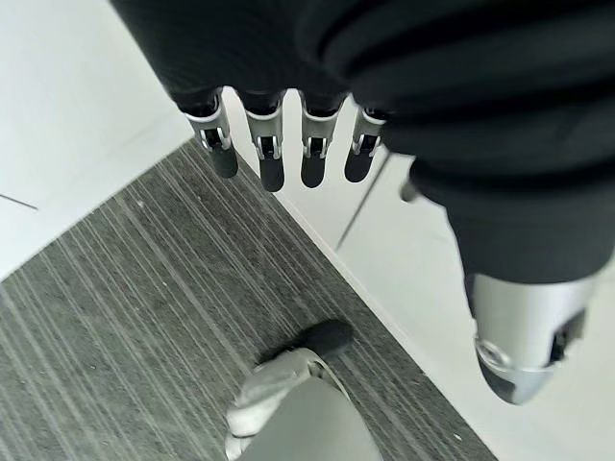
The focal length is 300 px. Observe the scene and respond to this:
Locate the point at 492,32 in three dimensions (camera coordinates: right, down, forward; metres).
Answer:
(0.025, -0.030, 0.042)

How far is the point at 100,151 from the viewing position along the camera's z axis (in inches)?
21.44

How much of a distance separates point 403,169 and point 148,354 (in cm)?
60.0

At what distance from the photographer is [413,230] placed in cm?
28.3

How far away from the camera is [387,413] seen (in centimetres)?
55.4

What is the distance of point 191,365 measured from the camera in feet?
1.935

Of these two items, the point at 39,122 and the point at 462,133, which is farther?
the point at 39,122

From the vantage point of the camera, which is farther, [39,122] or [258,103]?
[39,122]

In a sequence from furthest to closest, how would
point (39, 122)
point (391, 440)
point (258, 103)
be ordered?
1. point (391, 440)
2. point (39, 122)
3. point (258, 103)

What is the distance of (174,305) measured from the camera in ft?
2.011

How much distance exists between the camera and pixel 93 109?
0.468 metres

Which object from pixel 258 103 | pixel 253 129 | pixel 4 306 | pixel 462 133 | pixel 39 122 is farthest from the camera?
pixel 4 306

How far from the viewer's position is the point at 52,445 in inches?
22.43

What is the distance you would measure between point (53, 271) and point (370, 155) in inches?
29.94

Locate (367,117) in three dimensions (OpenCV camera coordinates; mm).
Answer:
(23, -56, 129)

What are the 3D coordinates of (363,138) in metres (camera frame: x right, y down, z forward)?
(0.024, -0.052, 0.144)

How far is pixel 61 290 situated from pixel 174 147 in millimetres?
381

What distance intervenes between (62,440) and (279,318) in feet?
1.545

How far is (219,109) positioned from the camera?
0.404 feet

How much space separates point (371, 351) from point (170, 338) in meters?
0.396

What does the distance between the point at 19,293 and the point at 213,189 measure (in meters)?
0.460

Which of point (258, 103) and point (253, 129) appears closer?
point (258, 103)

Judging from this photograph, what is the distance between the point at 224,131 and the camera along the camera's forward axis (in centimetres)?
14.1
